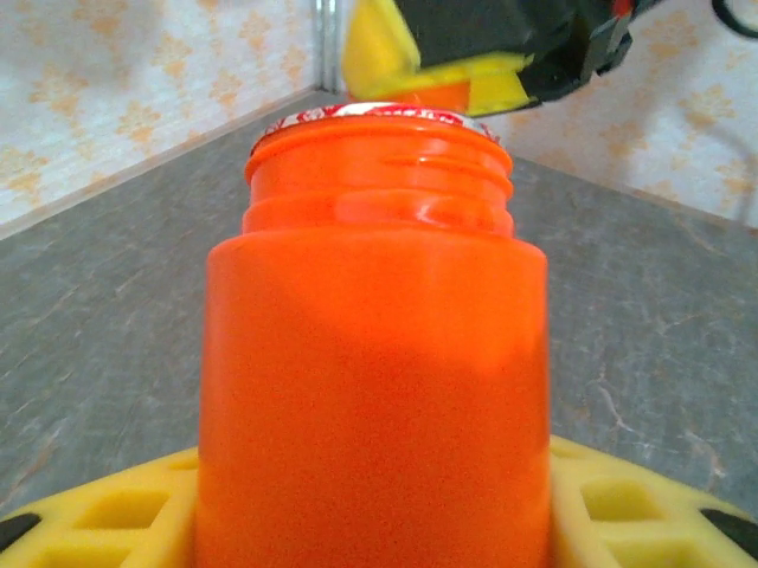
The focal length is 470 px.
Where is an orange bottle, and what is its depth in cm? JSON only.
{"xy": [374, 423], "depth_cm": 5.3}
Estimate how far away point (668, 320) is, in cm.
42.1
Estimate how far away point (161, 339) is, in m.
0.378
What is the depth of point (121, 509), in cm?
6.7
